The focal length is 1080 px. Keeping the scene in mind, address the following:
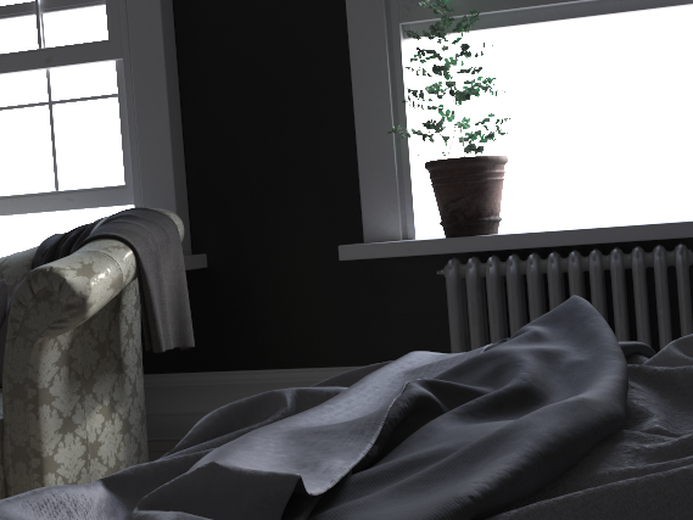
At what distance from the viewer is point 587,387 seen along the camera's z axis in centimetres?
165

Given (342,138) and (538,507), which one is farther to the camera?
(342,138)

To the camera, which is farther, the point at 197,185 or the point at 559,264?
the point at 197,185

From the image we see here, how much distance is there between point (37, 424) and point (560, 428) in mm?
2801

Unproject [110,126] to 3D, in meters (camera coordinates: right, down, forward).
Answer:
(-1.18, -0.67, 5.45)

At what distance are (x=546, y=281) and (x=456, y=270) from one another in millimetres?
492

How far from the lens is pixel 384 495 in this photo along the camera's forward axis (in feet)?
4.00

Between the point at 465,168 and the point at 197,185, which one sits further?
the point at 197,185

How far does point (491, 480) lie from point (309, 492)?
7.5 inches

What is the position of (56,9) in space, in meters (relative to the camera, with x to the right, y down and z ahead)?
(-1.45, -1.26, 5.45)

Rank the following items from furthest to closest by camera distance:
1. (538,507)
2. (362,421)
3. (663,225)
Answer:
(663,225)
(362,421)
(538,507)

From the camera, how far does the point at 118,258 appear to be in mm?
3893

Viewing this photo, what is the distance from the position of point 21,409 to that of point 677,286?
256 centimetres

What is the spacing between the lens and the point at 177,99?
5.33 meters

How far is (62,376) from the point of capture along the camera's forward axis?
3872 mm

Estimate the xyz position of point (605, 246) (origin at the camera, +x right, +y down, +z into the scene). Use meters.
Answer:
(1.16, -0.06, 4.77)

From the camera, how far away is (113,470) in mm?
4162

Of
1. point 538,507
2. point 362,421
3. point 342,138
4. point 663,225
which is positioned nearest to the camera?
point 538,507

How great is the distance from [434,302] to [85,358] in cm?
171

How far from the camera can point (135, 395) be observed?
14.4 feet

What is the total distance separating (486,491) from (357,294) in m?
4.06

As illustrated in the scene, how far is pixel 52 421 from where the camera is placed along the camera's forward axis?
3.81 m

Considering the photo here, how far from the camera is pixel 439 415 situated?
5.47 feet
